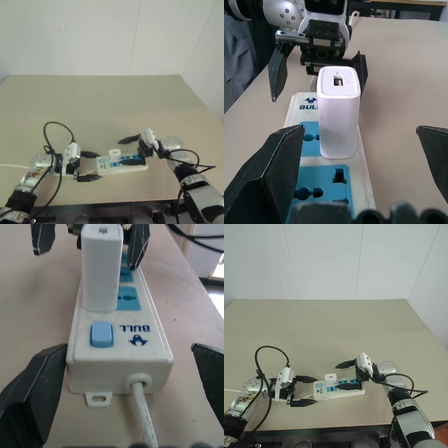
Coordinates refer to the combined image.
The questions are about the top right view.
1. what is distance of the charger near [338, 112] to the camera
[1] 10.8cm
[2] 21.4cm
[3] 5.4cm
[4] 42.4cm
1
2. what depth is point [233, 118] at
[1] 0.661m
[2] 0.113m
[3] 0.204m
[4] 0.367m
3
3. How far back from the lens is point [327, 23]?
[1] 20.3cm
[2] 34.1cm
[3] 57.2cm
1
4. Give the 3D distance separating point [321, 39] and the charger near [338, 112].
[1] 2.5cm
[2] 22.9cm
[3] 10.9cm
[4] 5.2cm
3
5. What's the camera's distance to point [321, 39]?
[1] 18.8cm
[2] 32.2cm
1
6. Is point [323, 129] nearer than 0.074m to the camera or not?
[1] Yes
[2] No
2
